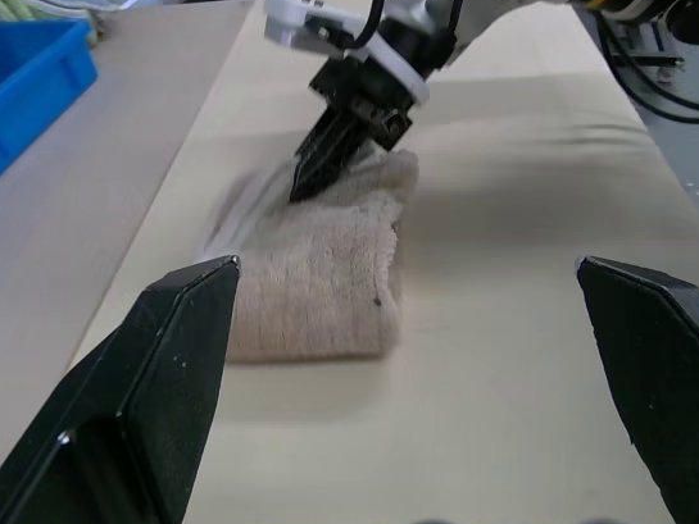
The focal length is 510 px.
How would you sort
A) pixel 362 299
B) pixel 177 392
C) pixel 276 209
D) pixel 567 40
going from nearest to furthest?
pixel 177 392, pixel 362 299, pixel 276 209, pixel 567 40

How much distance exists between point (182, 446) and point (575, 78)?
1.516 ft

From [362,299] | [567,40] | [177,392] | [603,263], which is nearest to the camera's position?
[177,392]

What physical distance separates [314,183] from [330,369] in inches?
4.73

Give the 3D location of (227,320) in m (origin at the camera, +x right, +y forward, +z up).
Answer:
(-0.023, 0.099, -0.011)

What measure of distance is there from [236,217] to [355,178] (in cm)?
8.2

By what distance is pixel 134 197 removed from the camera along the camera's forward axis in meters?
0.395

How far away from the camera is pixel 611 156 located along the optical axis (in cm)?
35.4

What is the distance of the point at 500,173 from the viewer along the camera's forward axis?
35.7cm

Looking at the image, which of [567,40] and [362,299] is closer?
[362,299]

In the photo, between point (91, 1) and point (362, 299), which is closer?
point (362, 299)

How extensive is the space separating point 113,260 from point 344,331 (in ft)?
0.604

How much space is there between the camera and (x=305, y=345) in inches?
10.24

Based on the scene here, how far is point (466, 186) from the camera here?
353mm

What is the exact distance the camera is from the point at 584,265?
101 millimetres

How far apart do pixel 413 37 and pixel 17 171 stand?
367mm

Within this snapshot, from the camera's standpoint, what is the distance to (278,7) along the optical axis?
0.900ft

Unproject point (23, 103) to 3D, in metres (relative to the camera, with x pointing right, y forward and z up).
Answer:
(-0.293, 0.458, 0.144)

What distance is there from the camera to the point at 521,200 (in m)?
0.335

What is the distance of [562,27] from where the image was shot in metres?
0.498

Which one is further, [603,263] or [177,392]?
[603,263]

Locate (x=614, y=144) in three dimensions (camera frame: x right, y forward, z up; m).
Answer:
(0.197, 0.364, 0.088)
